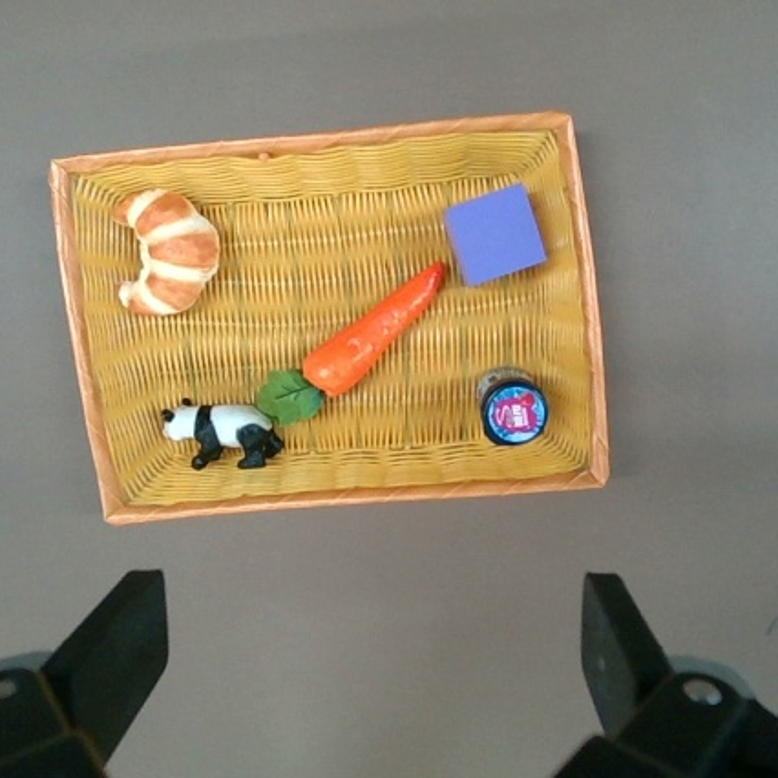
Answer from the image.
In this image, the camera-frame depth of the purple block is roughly 52 cm.
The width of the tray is 28 cm.
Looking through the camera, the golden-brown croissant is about 54 cm away.
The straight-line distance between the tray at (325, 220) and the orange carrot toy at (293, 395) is 15 cm.
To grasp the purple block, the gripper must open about 6 cm.
